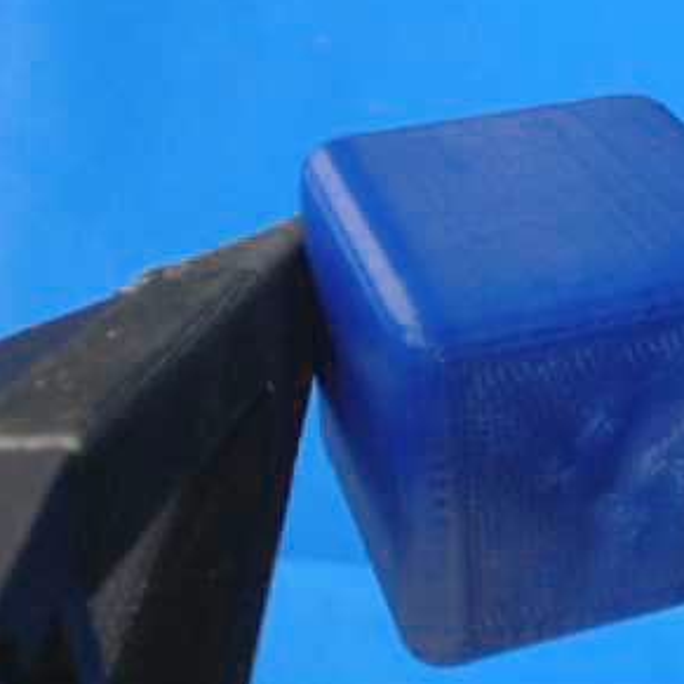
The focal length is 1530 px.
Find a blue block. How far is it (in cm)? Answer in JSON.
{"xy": [570, 309], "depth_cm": 12.4}
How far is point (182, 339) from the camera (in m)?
0.114
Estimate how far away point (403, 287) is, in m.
0.125
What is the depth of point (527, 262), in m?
0.129
